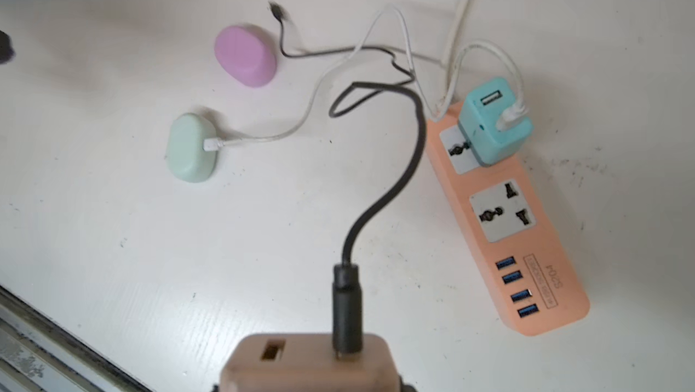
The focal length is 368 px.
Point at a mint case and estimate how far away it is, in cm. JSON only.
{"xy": [191, 147], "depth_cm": 34.0}
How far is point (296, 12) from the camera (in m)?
0.357
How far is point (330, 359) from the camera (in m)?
0.082
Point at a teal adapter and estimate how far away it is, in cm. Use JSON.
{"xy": [493, 125], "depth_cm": 22.2}
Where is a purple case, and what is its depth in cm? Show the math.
Location: (246, 56)
Opposite edges: (218, 35), (272, 77)
Size in pixels = √((272 - 218)² + (77 - 35)²) = 68 px
Physical size ≈ 6.1 cm
Depth = focal length · physical size / size in pixels = 368 · 6.1 / 68 = 33.0 cm
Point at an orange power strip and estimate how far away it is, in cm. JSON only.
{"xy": [509, 221], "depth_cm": 25.6}
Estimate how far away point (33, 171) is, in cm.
40.2
